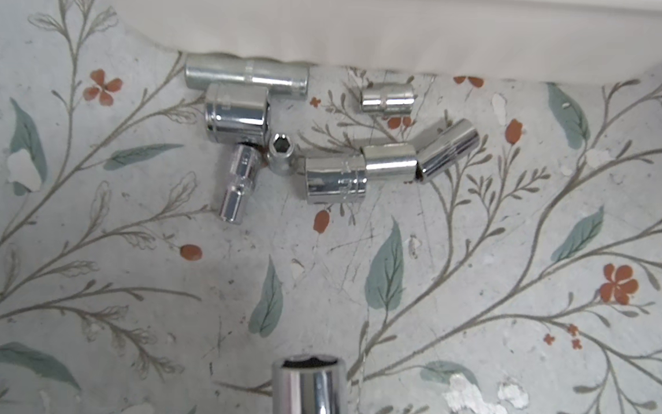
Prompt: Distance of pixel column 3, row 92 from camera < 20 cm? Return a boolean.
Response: true

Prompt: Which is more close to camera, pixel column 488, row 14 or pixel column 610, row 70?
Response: pixel column 488, row 14

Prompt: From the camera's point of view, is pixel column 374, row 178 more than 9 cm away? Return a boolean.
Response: true

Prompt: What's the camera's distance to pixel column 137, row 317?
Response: 13.5 cm

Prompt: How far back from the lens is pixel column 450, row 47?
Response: 13.0 cm

